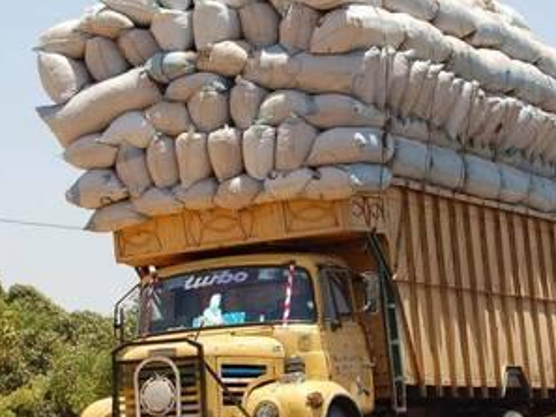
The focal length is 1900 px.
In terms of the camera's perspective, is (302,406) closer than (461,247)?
Yes

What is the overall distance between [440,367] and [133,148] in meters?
4.63

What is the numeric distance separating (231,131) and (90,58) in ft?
7.74

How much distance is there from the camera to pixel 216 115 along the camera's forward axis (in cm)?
2168

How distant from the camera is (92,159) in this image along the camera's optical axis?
22726mm

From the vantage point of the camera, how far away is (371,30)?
21.4m

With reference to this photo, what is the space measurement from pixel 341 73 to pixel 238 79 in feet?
3.98

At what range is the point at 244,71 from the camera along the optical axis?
70.9 ft

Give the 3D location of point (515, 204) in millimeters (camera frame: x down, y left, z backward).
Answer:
(-51, -3221, -25680)

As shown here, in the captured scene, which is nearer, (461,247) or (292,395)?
(292,395)

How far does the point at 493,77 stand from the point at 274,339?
17.5ft

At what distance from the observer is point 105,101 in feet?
73.3

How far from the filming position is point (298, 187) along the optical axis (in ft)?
69.5

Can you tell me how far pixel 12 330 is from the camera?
5382 centimetres

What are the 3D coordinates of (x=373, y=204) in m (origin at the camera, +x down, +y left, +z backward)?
(-0.04, -1.10, -21.94)

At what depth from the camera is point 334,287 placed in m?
21.8

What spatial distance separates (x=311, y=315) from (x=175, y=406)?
1917 millimetres

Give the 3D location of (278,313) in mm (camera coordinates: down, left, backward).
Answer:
(1186, 0, -21450)

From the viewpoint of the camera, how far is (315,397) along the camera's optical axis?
66.9 feet

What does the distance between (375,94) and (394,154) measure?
0.75 meters
